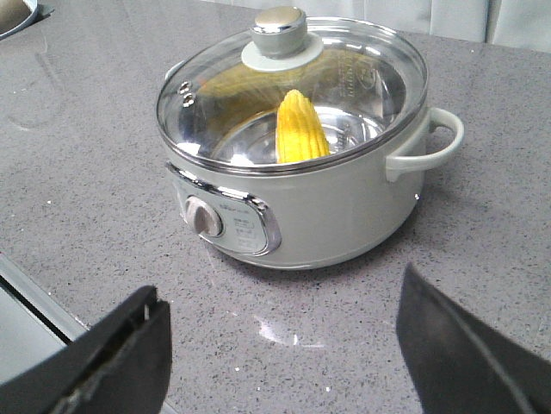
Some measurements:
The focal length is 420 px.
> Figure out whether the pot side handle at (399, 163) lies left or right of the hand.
right
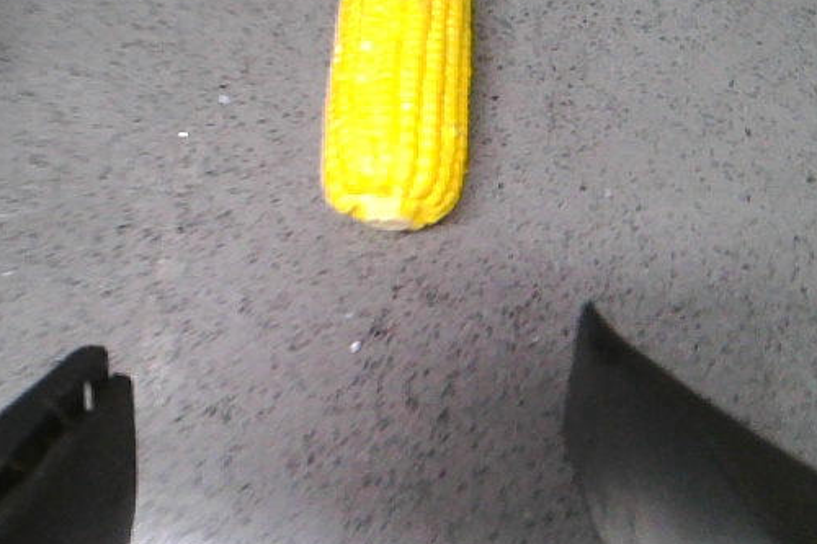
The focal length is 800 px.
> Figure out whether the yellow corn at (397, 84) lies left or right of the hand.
right
